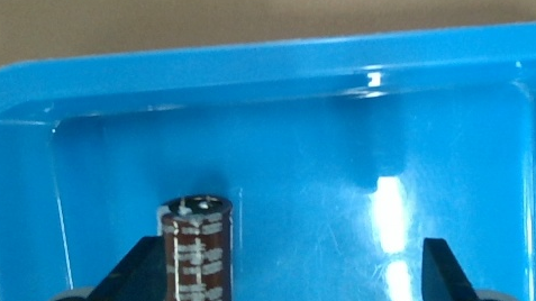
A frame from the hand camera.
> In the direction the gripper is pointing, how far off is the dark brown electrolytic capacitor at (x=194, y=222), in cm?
0.6
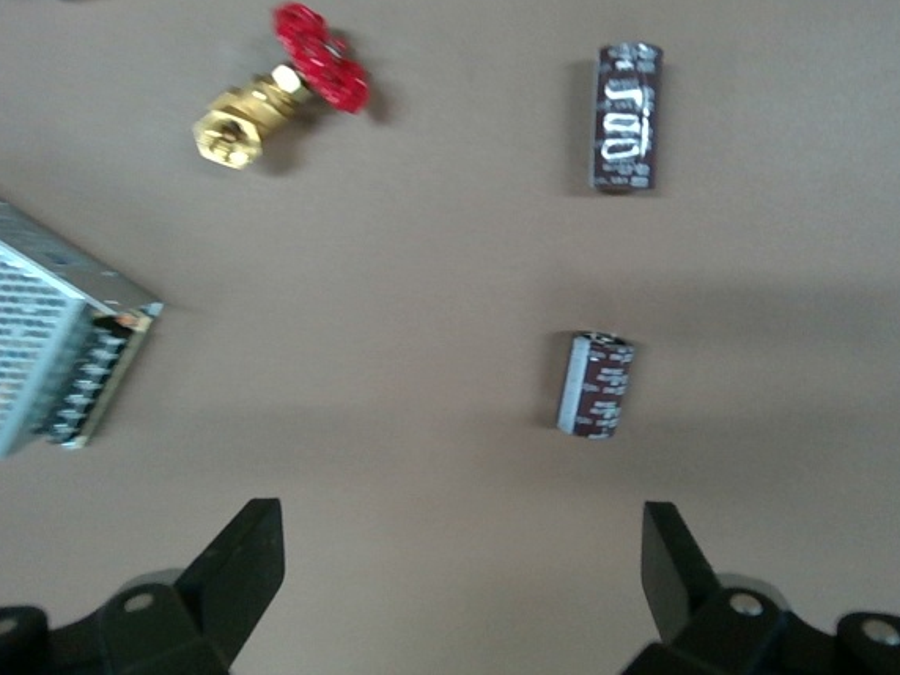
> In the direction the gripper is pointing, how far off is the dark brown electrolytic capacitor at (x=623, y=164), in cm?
11.4
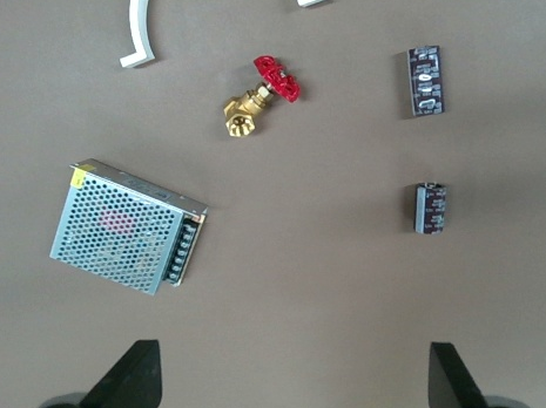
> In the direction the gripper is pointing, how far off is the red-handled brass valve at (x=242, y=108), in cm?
26.7
